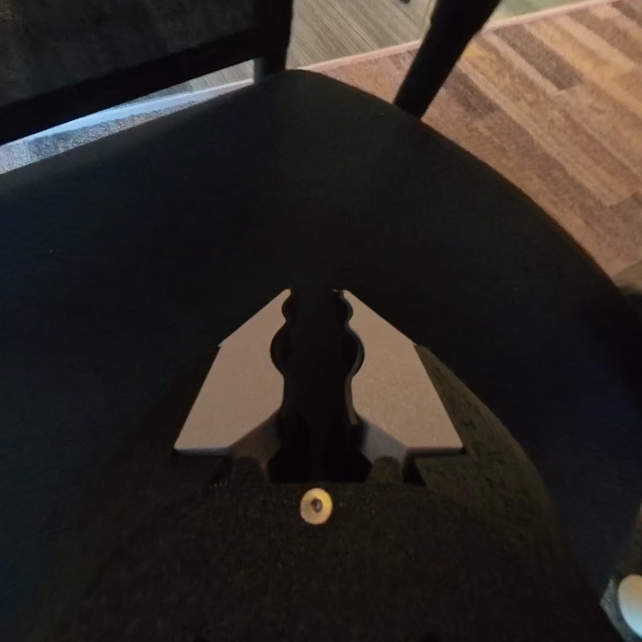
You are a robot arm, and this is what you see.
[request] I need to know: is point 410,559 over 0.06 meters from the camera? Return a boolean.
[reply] false
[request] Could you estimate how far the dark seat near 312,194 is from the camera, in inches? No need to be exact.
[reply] 8 inches.
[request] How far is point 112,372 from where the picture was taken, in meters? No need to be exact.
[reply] Estimated at 0.16 meters.
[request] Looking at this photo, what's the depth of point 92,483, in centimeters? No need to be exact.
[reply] Estimated at 14 centimeters.
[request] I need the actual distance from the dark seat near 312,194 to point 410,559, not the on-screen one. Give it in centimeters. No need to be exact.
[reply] Just about 22 centimeters.
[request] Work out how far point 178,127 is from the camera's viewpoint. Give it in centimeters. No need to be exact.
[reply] Roughly 23 centimeters.
